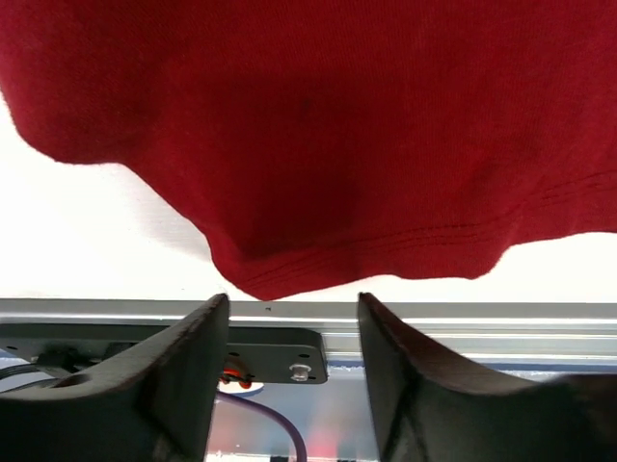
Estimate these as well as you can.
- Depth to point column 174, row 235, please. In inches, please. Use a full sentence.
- From the lens, point column 174, row 235 is about 5.8 in away.
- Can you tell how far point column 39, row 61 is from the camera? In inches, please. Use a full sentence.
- Relative to the camera, point column 39, row 61 sits at a depth of 2.9 in.
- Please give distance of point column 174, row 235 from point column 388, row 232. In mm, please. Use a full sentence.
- The actual distance between point column 174, row 235 and point column 388, row 232 is close to 82 mm.
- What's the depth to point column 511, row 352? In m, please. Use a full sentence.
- The distance between the lens and point column 511, row 352 is 0.213 m.
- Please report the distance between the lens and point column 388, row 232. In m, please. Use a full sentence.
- Seen from the camera, point column 388, row 232 lies at a depth of 0.130 m.
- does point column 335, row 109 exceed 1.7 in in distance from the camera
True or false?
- True
